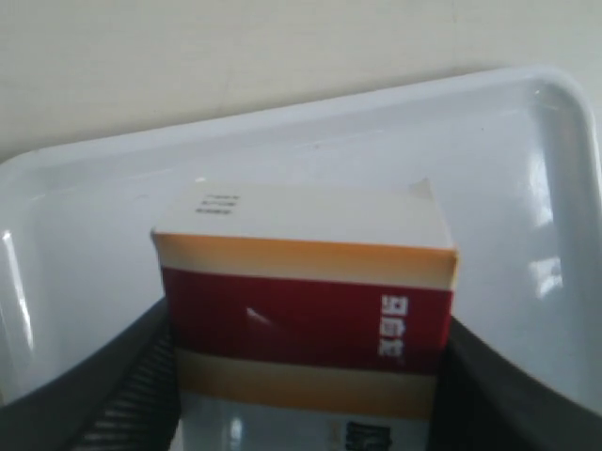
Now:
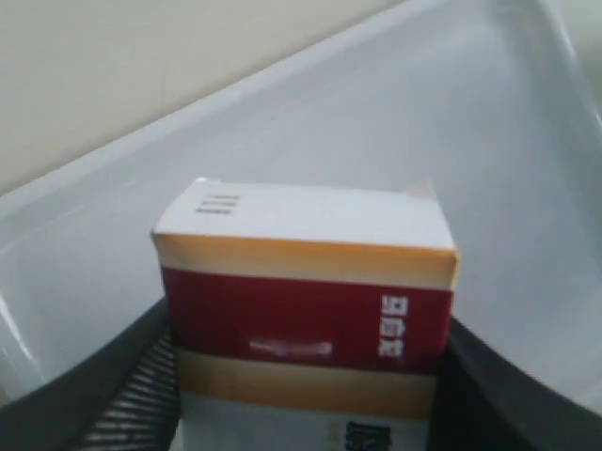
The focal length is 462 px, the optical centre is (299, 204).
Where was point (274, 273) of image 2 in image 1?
moved
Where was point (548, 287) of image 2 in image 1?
hidden
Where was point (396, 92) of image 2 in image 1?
[434, 152]
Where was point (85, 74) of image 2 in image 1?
[154, 58]
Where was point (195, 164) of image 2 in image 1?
[233, 170]
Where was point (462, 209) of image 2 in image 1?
[466, 275]
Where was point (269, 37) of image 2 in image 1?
[334, 71]
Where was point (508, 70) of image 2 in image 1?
[538, 160]
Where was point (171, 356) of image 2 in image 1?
on the gripper
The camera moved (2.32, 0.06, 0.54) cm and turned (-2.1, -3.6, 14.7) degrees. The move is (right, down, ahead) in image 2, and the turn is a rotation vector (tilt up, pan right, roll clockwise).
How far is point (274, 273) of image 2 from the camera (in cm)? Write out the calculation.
Same point in image 1: it moved, so can't triangulate
Depth by eye ≈ 8.4 cm
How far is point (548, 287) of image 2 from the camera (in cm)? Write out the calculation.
Same point in image 1: hidden, so can't triangulate
Depth by eye ≈ 20.8 cm
